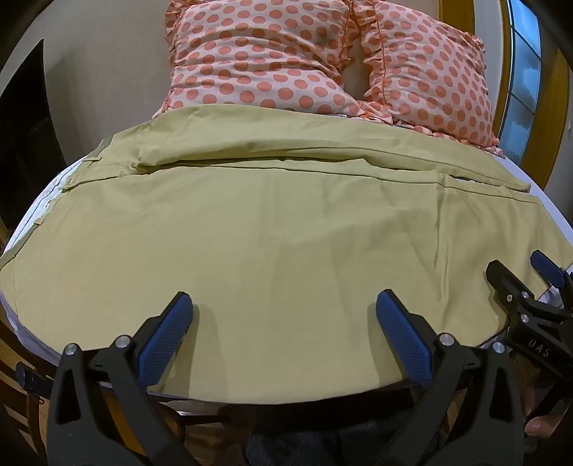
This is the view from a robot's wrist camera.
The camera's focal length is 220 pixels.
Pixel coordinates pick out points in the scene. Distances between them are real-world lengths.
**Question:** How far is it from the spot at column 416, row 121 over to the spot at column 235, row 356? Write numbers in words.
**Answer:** Five hundred twenty-three millimetres.

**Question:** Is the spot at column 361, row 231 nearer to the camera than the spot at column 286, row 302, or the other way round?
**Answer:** The spot at column 286, row 302.

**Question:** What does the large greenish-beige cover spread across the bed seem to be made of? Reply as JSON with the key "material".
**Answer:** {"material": "fabric"}

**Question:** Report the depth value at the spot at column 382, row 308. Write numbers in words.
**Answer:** Ninety-eight millimetres.

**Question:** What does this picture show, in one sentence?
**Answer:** A bed with a plain greenish-beige cover and patterned pillows at the far end, with dark gripper parts with blue pads in the foreground.

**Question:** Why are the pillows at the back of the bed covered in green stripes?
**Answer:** The pillows don't have green stripes; they have a reddish-orange dotted pattern.

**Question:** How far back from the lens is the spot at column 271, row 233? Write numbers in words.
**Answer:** One hundred fifty-two millimetres.

